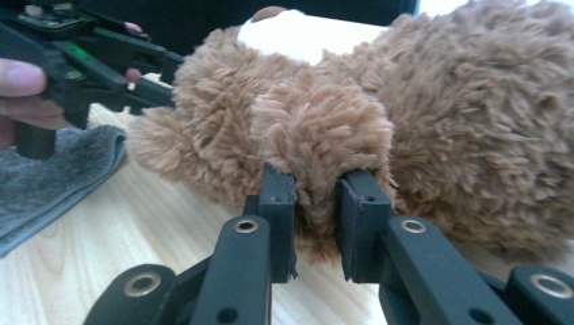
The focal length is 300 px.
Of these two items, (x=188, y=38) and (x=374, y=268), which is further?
(x=188, y=38)

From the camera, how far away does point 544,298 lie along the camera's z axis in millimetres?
51

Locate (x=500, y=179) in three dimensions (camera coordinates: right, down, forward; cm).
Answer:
(9.5, 0.8, 12.9)

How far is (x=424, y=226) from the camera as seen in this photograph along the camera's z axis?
0.069 m

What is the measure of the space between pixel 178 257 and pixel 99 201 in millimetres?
104

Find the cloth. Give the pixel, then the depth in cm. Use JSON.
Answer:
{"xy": [54, 168], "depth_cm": 26.0}

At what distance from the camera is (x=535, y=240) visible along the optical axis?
0.474ft

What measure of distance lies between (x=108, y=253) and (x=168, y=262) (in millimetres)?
47

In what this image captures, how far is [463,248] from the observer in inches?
6.56

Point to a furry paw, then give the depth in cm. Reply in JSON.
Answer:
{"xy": [318, 127], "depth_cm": 9.4}

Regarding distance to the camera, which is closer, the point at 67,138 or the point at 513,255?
the point at 513,255

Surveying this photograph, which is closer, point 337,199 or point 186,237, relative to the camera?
point 337,199

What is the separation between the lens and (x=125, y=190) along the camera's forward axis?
0.249 m

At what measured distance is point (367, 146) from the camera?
0.093 meters

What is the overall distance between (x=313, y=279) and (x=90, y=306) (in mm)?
132

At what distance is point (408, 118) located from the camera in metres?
0.128

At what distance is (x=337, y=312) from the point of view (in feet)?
0.495

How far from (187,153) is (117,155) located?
0.529 ft

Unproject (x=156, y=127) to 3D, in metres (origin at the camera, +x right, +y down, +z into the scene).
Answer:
(-0.067, -0.018, 0.152)
